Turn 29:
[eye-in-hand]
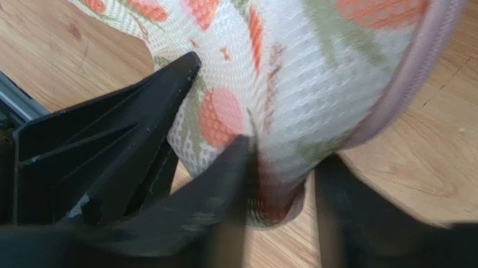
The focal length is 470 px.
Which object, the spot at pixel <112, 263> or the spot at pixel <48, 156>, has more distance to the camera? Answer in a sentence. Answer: The spot at pixel <48, 156> is deeper.
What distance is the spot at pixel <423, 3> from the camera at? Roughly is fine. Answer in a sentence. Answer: It's 9cm away.
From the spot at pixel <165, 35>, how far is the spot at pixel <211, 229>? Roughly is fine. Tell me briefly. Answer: Just about 15cm.
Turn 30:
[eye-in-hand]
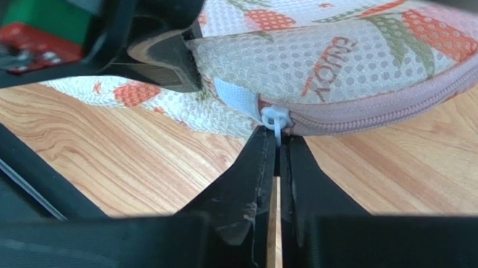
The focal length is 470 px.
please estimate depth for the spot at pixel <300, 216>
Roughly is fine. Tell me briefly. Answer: 8cm or so.
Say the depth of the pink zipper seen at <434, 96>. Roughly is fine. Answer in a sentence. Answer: The camera is 13cm from the pink zipper seen at <434, 96>.
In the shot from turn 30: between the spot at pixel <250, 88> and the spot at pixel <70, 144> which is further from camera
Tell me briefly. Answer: Probably the spot at pixel <70, 144>.
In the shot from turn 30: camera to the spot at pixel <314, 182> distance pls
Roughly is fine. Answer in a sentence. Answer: Its depth is about 10cm.
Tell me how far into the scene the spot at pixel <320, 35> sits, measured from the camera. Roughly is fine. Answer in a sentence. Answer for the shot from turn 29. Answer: It's 10cm away.
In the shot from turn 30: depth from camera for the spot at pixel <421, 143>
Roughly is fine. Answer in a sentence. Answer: I'd estimate 26cm.
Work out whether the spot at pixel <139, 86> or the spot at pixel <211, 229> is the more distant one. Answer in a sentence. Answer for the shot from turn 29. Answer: The spot at pixel <139, 86> is further.
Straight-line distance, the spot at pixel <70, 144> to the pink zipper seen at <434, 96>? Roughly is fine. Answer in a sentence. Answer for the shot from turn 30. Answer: They're about 26cm apart.
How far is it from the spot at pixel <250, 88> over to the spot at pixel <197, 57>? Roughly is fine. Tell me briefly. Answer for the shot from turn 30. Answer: Close to 2cm.
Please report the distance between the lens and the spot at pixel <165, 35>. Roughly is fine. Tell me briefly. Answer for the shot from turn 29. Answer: Roughly 21cm from the viewpoint.
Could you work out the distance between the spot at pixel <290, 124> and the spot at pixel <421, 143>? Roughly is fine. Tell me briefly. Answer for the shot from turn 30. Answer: About 15cm.
